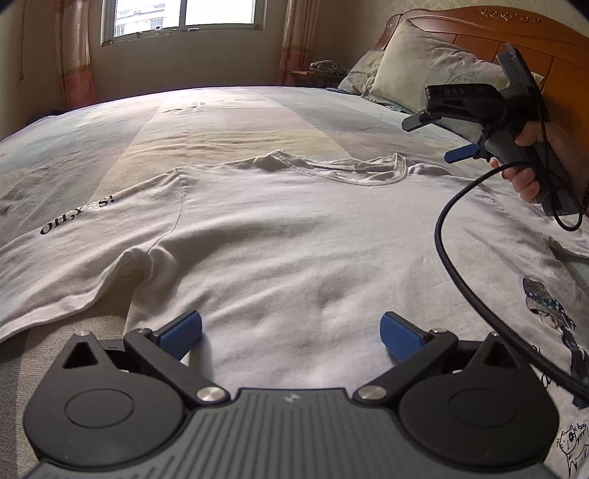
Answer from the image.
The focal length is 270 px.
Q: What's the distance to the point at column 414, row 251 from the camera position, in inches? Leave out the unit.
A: 9
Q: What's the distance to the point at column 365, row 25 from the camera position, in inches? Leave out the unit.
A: 60
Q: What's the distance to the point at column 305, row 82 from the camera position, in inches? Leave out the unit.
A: 68
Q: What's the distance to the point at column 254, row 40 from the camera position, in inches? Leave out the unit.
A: 72
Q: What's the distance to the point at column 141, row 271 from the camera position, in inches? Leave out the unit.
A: 6
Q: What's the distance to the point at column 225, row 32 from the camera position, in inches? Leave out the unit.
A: 68
